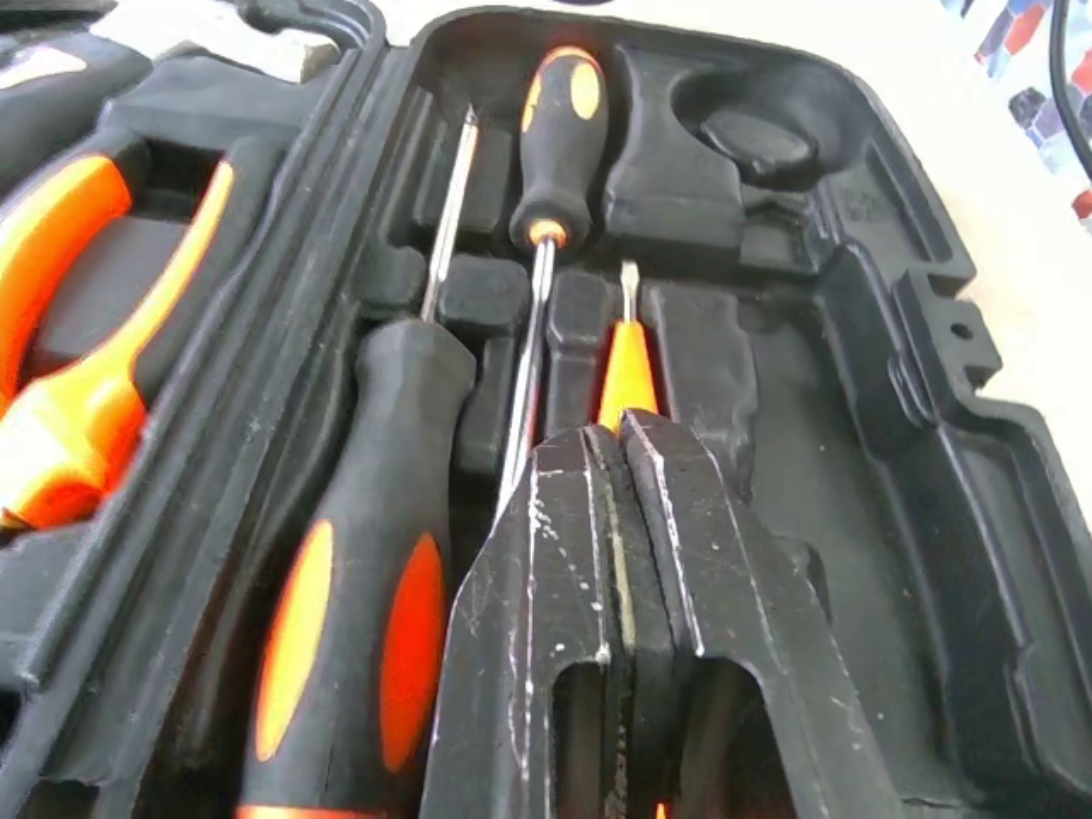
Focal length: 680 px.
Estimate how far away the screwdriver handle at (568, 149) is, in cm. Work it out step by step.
True span ≈ 2.1 cm
Edge pixels: (520, 145), (602, 153)
Span in pixels = √((602 - 520)² + (153 - 145)²) = 82 px
Distance from the camera = focal length × true span / span in pixels = 680 × 2.1 / 82 = 17.4 cm
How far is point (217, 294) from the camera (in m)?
0.125
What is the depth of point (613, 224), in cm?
16.3
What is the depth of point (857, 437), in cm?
14.5
